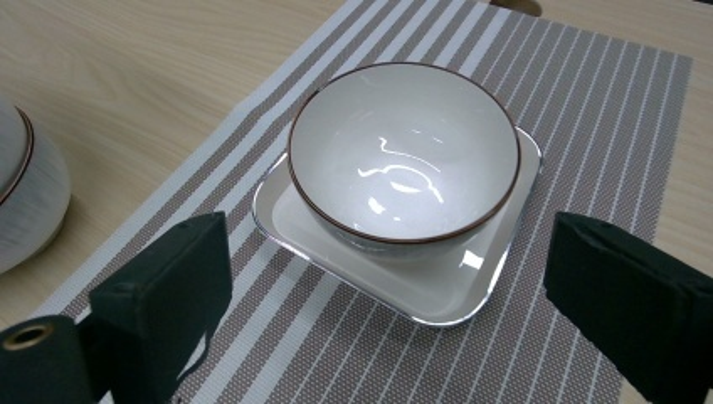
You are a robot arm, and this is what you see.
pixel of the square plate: (471, 292)
